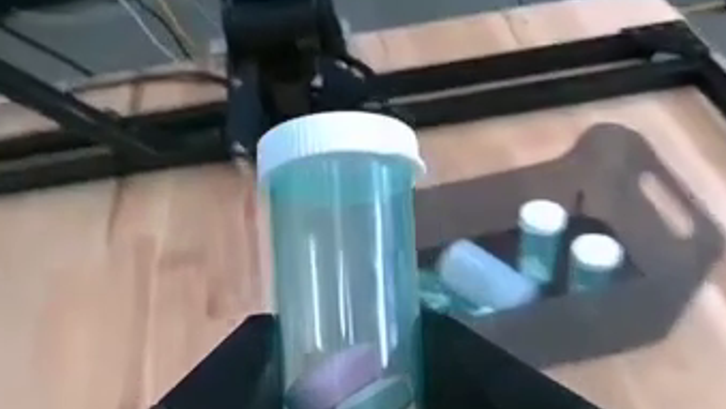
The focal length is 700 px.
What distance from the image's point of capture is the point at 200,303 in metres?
0.51

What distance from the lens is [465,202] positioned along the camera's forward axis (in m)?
0.51

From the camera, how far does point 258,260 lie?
21.00 inches

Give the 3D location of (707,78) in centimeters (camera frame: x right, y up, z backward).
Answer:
(30.0, 11.0, -64.0)

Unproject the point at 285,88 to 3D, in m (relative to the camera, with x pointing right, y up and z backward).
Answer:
(-0.067, 0.099, -0.595)

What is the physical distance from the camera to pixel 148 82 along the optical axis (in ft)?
2.39

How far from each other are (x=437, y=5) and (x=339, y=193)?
7.956ft

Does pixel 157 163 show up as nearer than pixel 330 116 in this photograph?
No

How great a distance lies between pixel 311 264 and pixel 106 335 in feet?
1.44

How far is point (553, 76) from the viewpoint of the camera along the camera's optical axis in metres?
0.67

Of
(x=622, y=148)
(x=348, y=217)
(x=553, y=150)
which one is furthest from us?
(x=553, y=150)

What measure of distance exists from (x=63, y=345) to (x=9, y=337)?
4.6cm

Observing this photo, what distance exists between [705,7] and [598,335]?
7.304 feet

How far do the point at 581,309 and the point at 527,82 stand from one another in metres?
0.31

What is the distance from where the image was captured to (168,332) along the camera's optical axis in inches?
19.14

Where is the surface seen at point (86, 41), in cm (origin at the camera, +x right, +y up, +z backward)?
(-96.2, 56.7, -234.2)

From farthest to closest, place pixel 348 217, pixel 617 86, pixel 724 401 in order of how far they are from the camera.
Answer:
pixel 617 86, pixel 724 401, pixel 348 217

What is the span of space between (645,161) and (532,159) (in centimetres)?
12.2

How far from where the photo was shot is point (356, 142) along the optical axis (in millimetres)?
98

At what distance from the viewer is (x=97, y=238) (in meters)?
0.56

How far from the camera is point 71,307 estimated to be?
1.672ft

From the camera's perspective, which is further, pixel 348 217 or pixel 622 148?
pixel 622 148

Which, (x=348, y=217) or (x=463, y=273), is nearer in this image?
(x=348, y=217)
